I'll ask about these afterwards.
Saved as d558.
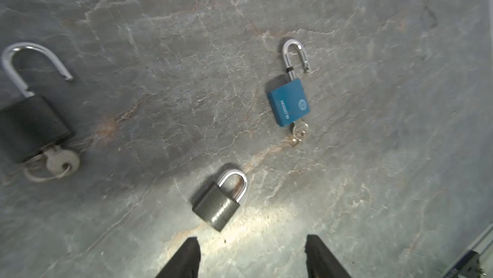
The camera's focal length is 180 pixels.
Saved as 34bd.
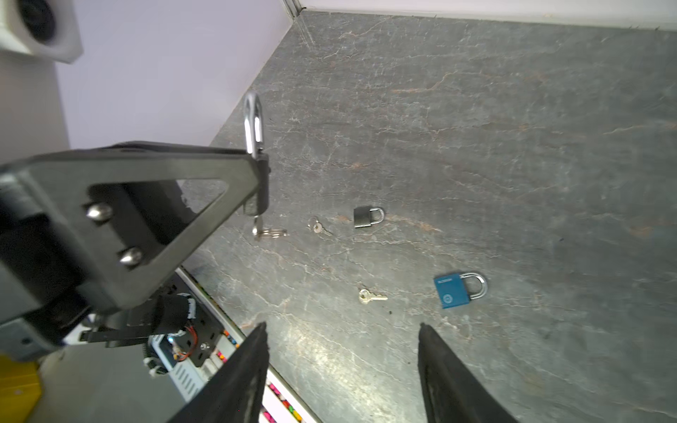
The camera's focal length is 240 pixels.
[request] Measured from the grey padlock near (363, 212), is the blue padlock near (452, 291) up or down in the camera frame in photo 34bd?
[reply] down
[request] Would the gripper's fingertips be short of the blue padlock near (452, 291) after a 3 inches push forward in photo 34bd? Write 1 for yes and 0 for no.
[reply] 1
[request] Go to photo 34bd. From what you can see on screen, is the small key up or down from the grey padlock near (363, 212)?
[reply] down
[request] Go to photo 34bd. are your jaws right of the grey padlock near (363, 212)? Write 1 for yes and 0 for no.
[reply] 0
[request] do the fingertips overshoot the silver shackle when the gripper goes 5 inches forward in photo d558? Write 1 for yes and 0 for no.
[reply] 1
